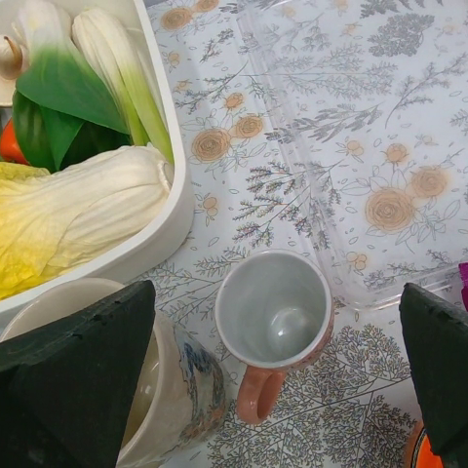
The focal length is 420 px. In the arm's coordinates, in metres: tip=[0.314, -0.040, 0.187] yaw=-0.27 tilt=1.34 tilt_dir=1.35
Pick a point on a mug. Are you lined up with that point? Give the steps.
Mug: pixel (273, 304)
Going straight down, the gripper lands at: (306, 345)
Offset right in the picture ≈ -0.034 m
Offset up in the picture ≈ 0.047 m
Picture right, in the arm's axes = (cos(yaw), sin(yaw)) = (cos(-0.27), sin(-0.27)) = (0.964, -0.267)
Picture up, in the arm's axes = (-sin(yaw), cos(yaw)) = (0.267, 0.964)
Move = offset right × picture right + offset up × picture up = -0.034 × (0.964, -0.267) + 0.047 × (0.267, 0.964) = (-0.020, 0.054) m
New position = tip + move = (0.314, -0.040) + (-0.020, 0.054) = (0.294, 0.014) m
Length of the move = √((-0.020)² + 0.054²) = 0.058 m
Lined up (within 0.02 m)? 0.058 ≥ 0.02, so no
